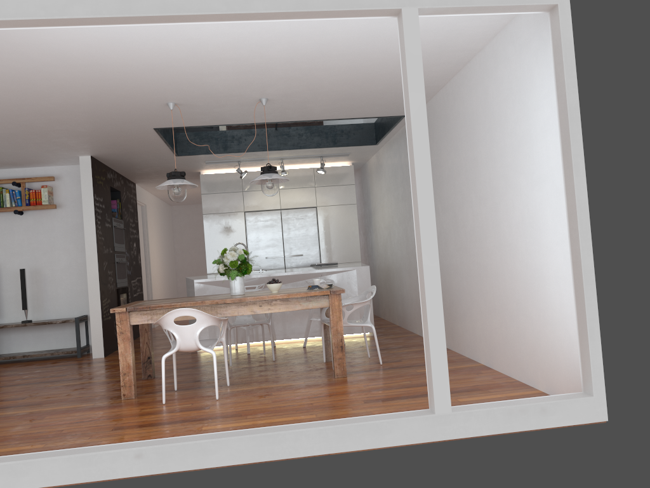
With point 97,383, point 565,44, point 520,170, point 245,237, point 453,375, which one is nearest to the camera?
point 565,44

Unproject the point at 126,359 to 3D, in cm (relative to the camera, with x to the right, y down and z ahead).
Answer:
(-160, 93, 452)

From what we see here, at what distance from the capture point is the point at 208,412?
3.90 m

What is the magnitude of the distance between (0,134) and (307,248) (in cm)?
449

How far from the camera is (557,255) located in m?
3.44

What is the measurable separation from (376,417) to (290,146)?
5239 mm

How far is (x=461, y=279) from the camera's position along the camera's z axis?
16.9 ft

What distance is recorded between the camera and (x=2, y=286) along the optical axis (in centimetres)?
736

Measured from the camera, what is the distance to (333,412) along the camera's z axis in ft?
12.0

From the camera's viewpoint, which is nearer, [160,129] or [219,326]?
[219,326]

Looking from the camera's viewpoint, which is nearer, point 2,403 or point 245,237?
point 2,403

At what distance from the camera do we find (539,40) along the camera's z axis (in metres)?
3.47

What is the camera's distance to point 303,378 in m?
4.79

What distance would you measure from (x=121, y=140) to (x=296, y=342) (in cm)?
313

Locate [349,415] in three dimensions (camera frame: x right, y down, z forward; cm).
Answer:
(15, 108, 355)

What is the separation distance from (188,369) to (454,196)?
3104mm

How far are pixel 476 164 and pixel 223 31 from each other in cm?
224

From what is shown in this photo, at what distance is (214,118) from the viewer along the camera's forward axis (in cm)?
572

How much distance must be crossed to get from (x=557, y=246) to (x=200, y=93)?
3.16 meters

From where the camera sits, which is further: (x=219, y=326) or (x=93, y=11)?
(x=219, y=326)

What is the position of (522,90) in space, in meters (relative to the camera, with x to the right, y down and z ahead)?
(1.31, -1.02, 3.74)

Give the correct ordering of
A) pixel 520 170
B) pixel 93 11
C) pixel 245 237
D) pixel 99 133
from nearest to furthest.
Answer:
pixel 93 11
pixel 520 170
pixel 99 133
pixel 245 237

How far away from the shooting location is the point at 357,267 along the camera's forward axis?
6.92 m
